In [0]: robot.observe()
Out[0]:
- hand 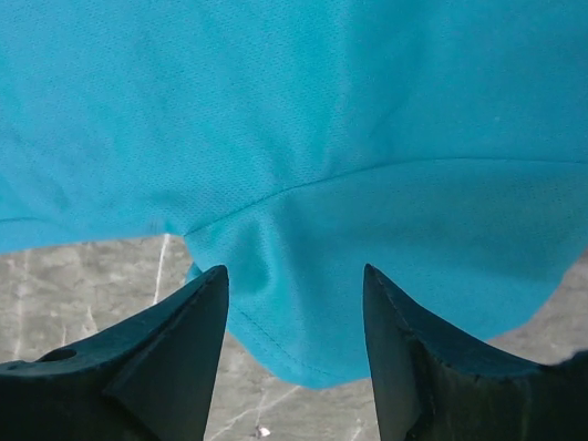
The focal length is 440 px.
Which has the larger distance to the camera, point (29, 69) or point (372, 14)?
Point (29, 69) is more distant.

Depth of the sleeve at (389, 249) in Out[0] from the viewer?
Roughly 18.6 centimetres.

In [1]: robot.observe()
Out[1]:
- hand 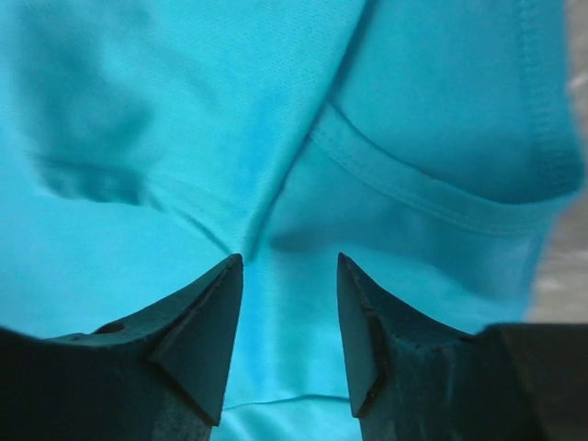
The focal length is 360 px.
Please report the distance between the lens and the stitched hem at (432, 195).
I'd estimate 14.0 centimetres.

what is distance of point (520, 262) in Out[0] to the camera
About 17.5 centimetres from the camera.

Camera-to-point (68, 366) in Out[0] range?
Around 6.8 centimetres.

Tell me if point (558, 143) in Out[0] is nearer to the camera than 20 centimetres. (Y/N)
Y

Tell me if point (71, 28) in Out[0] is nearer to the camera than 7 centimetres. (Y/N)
N

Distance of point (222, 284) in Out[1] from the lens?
That's 11.4 centimetres.

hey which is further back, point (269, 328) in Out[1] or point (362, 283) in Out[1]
It's point (269, 328) in Out[1].

